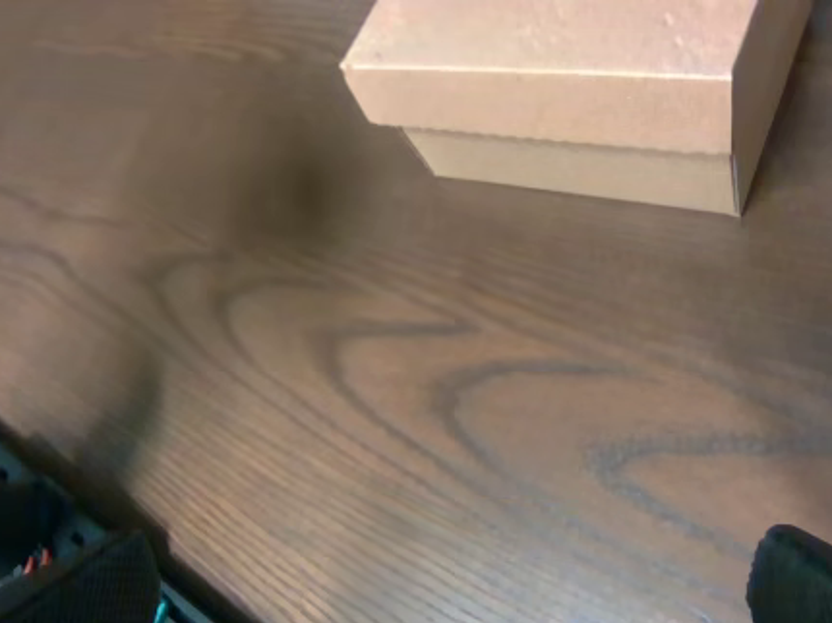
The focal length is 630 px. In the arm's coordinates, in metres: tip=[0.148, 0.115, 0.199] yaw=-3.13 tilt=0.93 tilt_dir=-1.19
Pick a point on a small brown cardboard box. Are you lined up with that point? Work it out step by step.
Small brown cardboard box: pixel (598, 97)
Going straight down, the gripper lands at: (664, 606)
Error right in the image ≈ 0.012 m (as if seen from straight overhead; perspective puts the point's pixel left of the landing spot)
Error up in the image ≈ 0.197 m
Image right, in the arm's axes = (cos(yaw), sin(yaw)) = (cos(-3.13), sin(-3.13)) = (-1.000, -0.012)
Image up, in the arm's axes = (-sin(yaw), cos(yaw)) = (0.012, -1.000)
Move = error right × image right + error up × image up = 0.012 × (-1.000, -0.012) + 0.197 × (0.012, -1.000) = (-0.010, -0.197) m
Target = tip + move = (0.148, 0.115) + (-0.010, -0.197) = (0.138, -0.082) m
Distance to move = √((-0.010)² + (-0.197)²) = 0.197 m
Lined up (within 0.02 m)? 0.197 ≥ 0.02, so no
